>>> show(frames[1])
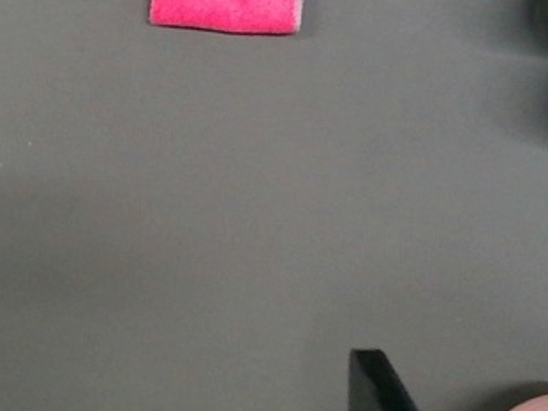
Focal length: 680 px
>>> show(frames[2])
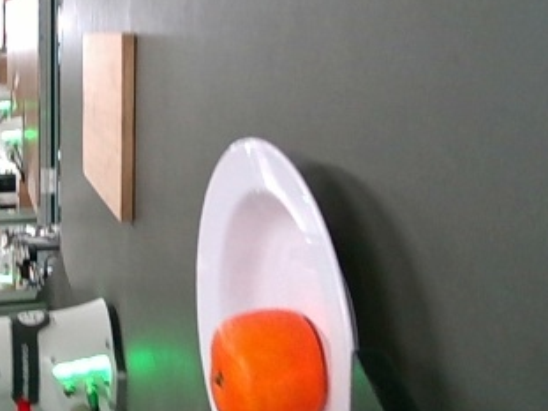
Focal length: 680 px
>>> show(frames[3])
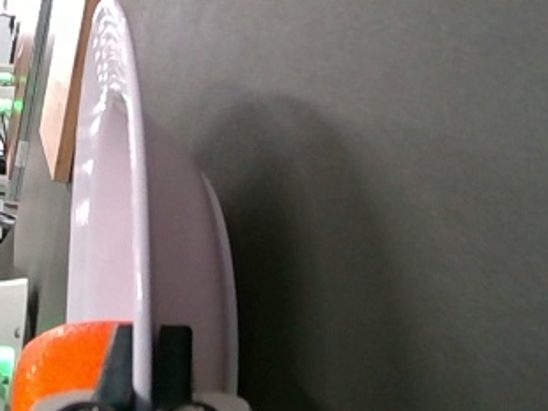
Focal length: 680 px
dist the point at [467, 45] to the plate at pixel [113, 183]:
177 millimetres.
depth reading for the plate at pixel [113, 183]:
279 millimetres.
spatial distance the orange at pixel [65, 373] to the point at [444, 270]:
99 millimetres.
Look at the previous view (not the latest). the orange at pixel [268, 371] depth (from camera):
376 millimetres.
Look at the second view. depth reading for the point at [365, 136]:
351 millimetres.
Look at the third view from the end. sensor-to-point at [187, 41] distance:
545 millimetres.
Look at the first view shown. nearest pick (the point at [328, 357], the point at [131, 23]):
The point at [131, 23].
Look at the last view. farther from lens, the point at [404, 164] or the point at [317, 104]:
The point at [317, 104].
